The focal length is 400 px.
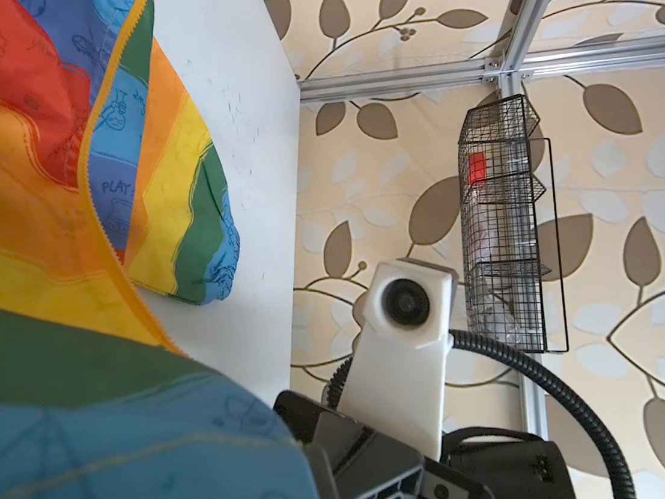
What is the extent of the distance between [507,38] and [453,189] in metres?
0.27

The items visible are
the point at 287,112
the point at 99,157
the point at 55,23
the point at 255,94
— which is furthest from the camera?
the point at 287,112

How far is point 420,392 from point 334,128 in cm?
73.7

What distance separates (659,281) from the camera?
2.365 feet

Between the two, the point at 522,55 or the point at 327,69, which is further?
the point at 327,69

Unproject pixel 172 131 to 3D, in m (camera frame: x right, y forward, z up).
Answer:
(-0.140, 0.335, 0.095)

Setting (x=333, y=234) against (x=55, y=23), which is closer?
(x=55, y=23)

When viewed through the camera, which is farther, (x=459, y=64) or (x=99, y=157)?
(x=459, y=64)

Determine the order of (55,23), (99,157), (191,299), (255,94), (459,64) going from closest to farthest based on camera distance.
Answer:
(55,23), (99,157), (191,299), (255,94), (459,64)

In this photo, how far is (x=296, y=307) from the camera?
2.657 feet

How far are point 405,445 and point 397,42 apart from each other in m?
0.73

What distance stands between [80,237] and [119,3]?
142 mm

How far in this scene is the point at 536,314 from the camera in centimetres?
70.4

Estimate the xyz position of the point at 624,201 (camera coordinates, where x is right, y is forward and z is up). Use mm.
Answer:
(503, 753, 79)

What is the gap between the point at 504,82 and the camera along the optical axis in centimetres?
80.1

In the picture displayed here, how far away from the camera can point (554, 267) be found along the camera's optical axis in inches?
29.24

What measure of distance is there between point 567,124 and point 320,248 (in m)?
0.51

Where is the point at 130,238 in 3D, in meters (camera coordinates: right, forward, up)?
(-0.137, 0.257, 0.007)

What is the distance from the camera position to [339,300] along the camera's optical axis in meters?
0.80

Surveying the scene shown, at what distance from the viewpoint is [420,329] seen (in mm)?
204

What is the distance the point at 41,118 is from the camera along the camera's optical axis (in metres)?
0.17

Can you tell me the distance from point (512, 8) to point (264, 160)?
47.6 cm

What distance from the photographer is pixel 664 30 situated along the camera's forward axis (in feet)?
2.47
